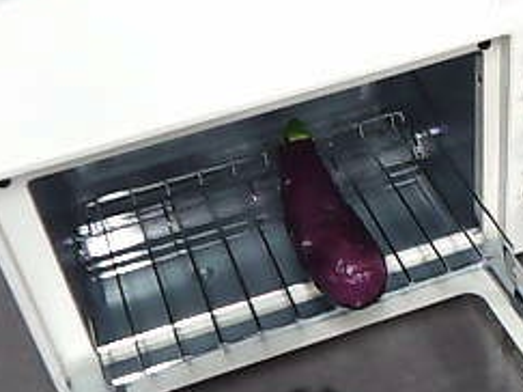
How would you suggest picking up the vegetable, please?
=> Grip it gently around its middle.
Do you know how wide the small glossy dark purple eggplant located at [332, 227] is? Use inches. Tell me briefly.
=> Maybe 1.5 in.
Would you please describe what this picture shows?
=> A purple eggplant with a green stem end lies on the wire rack of a small white toaster oven.
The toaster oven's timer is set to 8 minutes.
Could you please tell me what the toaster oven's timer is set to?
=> 8 minutes.
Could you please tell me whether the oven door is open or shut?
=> The oven door is open.
